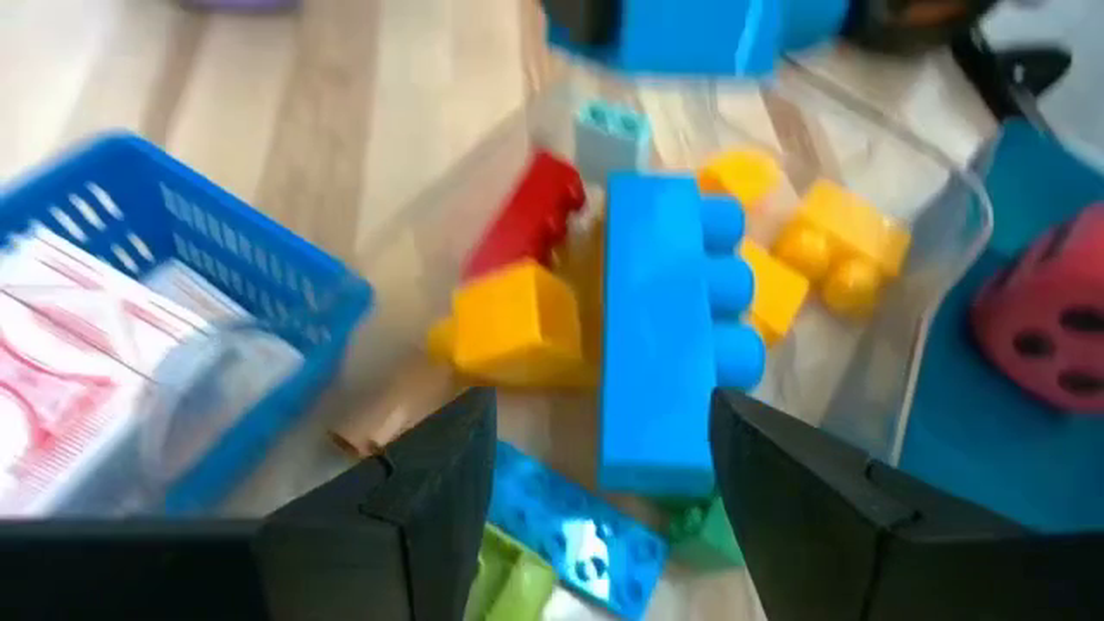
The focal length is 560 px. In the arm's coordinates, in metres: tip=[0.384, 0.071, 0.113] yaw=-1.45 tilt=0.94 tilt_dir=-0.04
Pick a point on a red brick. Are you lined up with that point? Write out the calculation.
Red brick: at (539, 206)
Going straight down, the gripper lands at: (514, 526)
Error right in the picture ≈ -0.002 m
Error up in the picture ≈ 0.119 m
Picture right, in the arm's axes = (cos(yaw), sin(yaw)) = (cos(-1.45), sin(-1.45)) = (0.121, -0.993)
Picture up, in the arm's axes = (-sin(yaw), cos(yaw)) = (0.993, 0.121)
Move = error right · picture right + error up · picture up = -0.002 · (0.121, -0.993) + 0.119 · (0.993, 0.121) = (0.118, 0.016) m
New position = tip + move = (0.384, 0.071) + (0.118, 0.016) = (0.502, 0.087) m
Length of the move = √(0.118² + 0.016²) = 0.119 m
Lined up (within 0.02 m)? 0.119 ≥ 0.02, so no
